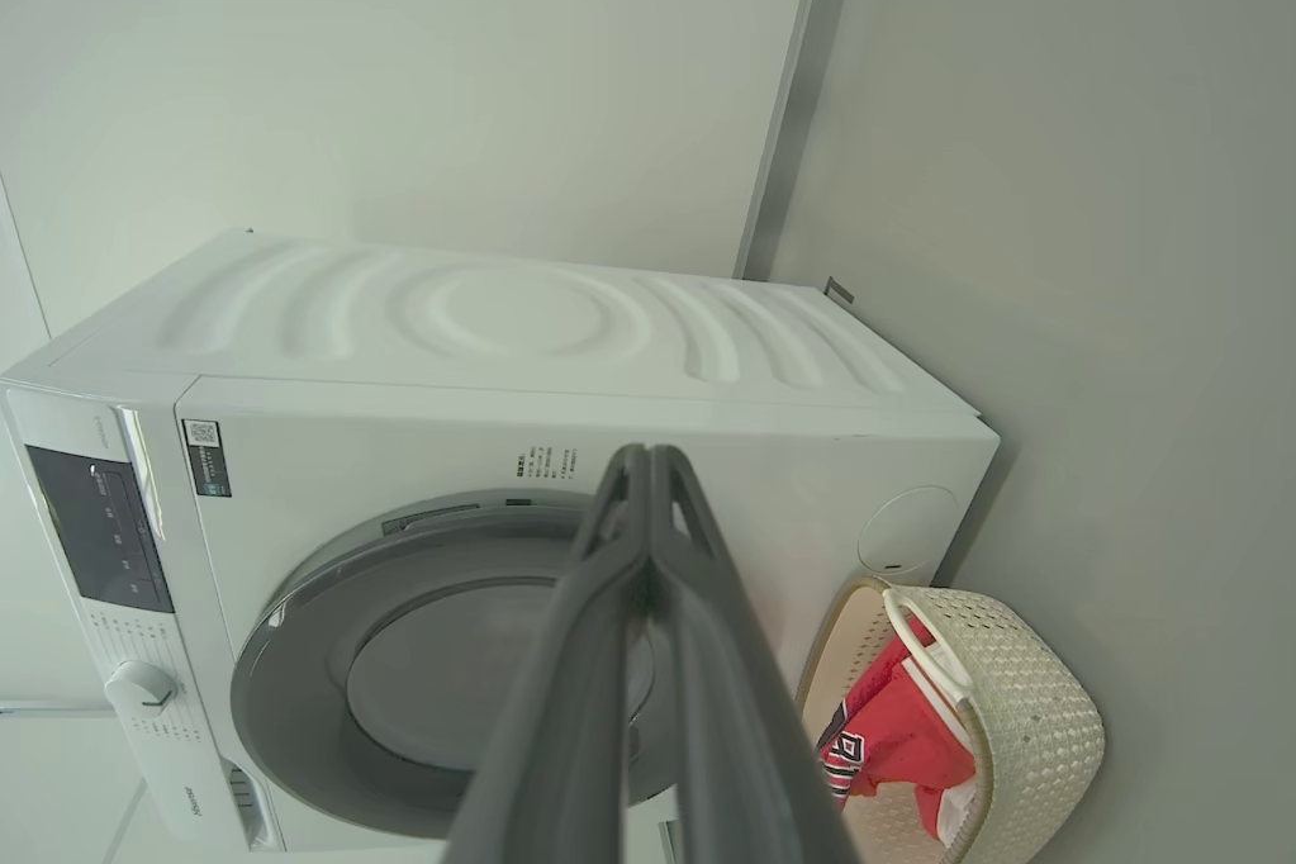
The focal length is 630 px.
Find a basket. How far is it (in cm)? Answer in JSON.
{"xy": [1025, 707], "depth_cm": 42.3}
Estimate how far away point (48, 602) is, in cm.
103.9
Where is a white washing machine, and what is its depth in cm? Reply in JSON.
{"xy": [321, 428], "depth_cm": 40.3}
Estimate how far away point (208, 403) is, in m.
0.378
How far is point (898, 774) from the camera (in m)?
0.484
